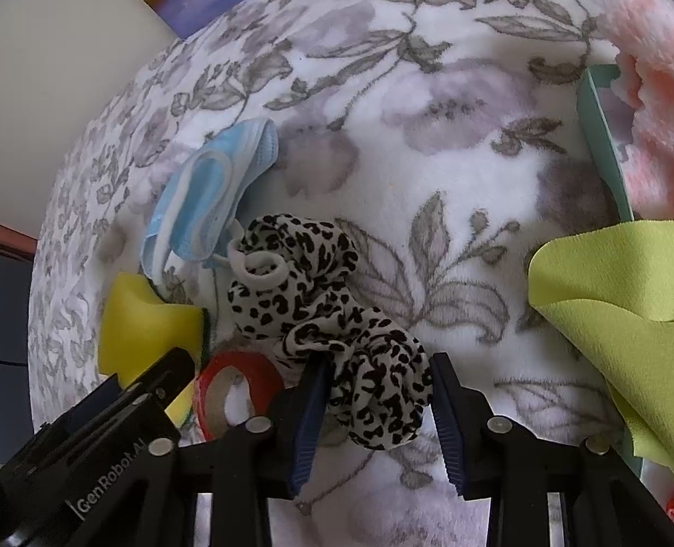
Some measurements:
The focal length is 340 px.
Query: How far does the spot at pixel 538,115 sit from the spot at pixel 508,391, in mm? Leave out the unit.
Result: 121
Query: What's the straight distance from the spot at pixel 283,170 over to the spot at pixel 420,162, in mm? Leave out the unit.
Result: 77
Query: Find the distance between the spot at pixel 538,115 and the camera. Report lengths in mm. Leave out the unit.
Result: 118
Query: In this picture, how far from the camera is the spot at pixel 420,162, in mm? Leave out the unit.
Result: 141
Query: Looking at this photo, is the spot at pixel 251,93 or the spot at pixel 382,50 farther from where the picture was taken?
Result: spot at pixel 251,93
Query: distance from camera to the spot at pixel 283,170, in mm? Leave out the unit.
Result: 177
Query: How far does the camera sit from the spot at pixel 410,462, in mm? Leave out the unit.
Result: 118
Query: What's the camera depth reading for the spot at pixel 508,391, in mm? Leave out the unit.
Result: 107
